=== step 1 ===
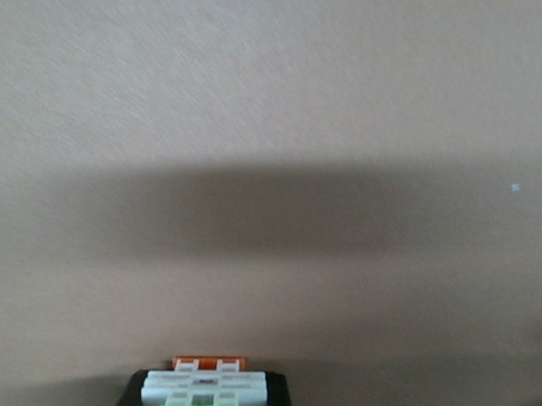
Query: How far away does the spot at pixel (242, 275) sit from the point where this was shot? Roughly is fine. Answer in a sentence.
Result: The spot at pixel (242, 275) appears at a camera distance of 15 cm.
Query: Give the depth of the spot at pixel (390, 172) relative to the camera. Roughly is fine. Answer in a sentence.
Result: Along the camera's viewing axis, the spot at pixel (390, 172) is 15 cm out.
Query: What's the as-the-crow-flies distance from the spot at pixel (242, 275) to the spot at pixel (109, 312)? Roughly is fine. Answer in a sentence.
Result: The spot at pixel (109, 312) lies at a distance from the spot at pixel (242, 275) of about 5 cm.
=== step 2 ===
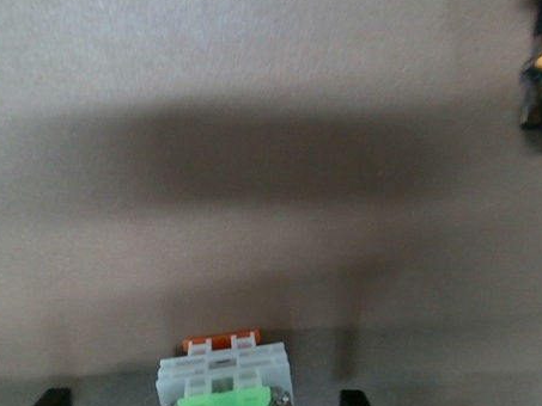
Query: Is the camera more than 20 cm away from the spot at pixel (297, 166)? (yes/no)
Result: no
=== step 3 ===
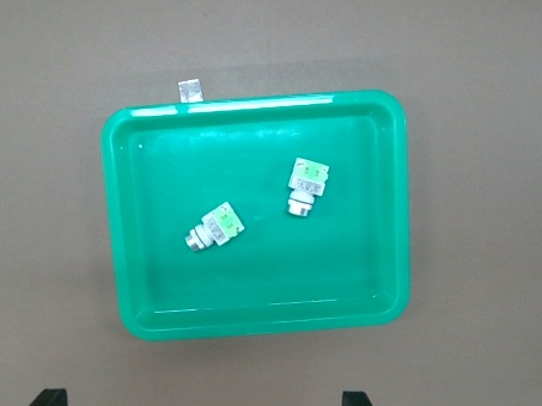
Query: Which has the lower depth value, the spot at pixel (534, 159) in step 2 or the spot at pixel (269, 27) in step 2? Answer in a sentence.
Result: Of the spot at pixel (269, 27) in step 2 and the spot at pixel (534, 159) in step 2, the one nearer the lens is the spot at pixel (269, 27) in step 2.
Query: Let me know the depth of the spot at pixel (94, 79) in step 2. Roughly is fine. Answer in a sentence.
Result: The spot at pixel (94, 79) in step 2 appears at a camera distance of 12 cm.
